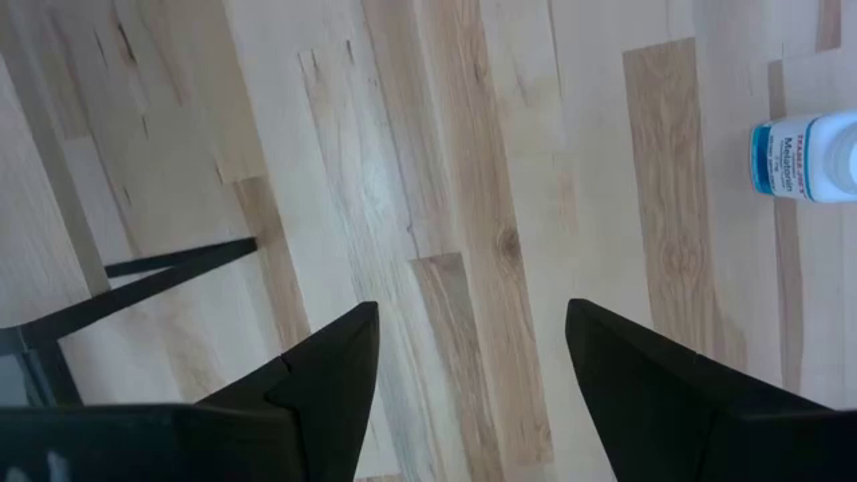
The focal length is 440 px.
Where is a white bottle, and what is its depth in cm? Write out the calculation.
Pixel: (805, 146)
Endpoints: (804, 117), (804, 198)
Span in the image = 198 - 117 = 81 px
True span ≈ 4.8 cm
Distance from the camera = focal length · true span / span in the image = 440 · 4.8 / 81 = 26.1 cm
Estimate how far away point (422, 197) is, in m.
0.322
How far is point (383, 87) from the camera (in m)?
0.308
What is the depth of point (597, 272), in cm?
32.4
